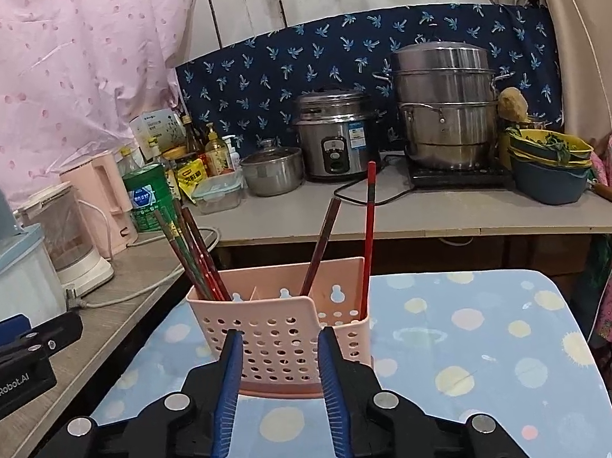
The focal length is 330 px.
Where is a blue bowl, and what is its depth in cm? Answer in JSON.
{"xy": [543, 184], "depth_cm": 54.9}
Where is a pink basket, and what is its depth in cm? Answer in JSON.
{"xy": [279, 324], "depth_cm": 31.4}
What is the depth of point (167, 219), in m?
0.352
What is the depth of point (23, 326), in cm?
18.0
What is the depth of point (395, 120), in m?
1.026
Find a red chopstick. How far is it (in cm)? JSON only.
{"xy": [370, 169], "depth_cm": 29.2}
